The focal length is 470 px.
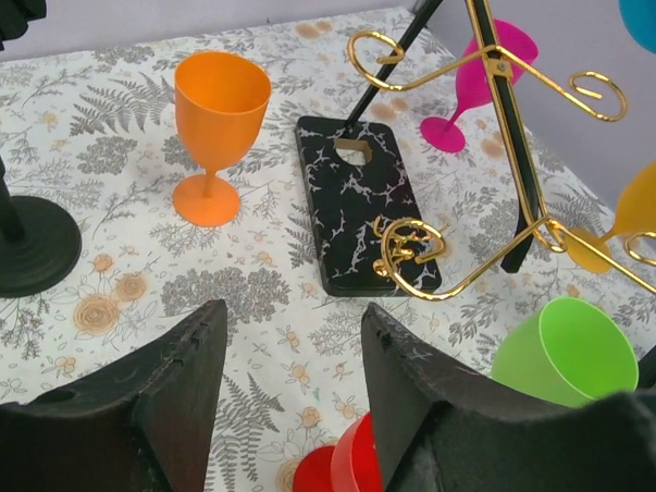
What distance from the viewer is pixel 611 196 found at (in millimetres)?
790

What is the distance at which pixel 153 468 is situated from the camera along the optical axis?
74 millimetres

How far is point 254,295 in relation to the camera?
1.583 feet

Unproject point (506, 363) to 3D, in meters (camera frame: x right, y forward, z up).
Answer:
(0.141, 0.378, -0.093)

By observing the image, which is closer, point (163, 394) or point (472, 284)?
point (163, 394)

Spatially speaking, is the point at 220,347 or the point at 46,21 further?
the point at 46,21

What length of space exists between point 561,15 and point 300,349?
0.701m

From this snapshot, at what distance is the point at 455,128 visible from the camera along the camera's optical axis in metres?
0.745

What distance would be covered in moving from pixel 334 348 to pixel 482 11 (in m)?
0.332

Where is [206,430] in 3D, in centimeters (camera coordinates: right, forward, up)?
(-3.0, 11.3, -4.6)

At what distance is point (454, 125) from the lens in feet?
2.452

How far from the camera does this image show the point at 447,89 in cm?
80.2

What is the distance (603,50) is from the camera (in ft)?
2.480

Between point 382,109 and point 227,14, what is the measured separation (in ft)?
0.901

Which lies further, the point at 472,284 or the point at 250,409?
the point at 472,284

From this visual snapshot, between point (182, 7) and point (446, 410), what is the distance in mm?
717

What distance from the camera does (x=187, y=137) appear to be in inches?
16.42

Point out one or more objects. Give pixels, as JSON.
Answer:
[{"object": "red glass", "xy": [344, 477]}]
